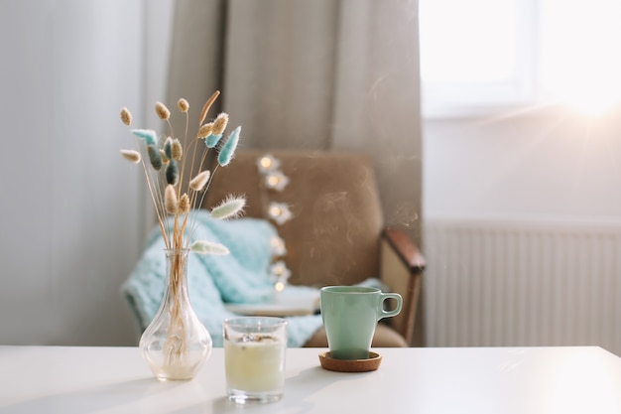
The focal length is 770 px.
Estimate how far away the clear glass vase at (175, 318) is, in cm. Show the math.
Edge pixels: (166, 249), (198, 371)
Actual size ≈ 13.1 cm
Size in pixels = √((198 − 166)² + (371 − 249)²) = 126 px
Depth = focal length × actual size / size in pixels = 770 × 13.1 / 126 = 80.1 cm
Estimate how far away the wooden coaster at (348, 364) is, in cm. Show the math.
Edge pixels: (319, 362), (381, 362)
Actual size ≈ 6.7 cm
Size in pixels = 381 − 319 = 62 px
Depth = focal length × actual size / size in pixels = 770 × 6.7 / 62 = 83.2 cm
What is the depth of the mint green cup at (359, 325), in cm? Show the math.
Edge pixels: (320, 309), (401, 309)
Actual size ≈ 8.9 cm
Size in pixels = 401 − 320 = 81 px
Depth = focal length × actual size / size in pixels = 770 × 8.9 / 81 = 84.6 cm
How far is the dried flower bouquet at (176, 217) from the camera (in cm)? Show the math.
Edge pixels: (178, 101), (204, 362)
Actual size ≈ 27.2 cm
Size in pixels = √((204 − 178)² + (362 − 101)²) = 262 px
Depth = focal length × actual size / size in pixels = 770 × 27.2 / 262 = 79.9 cm
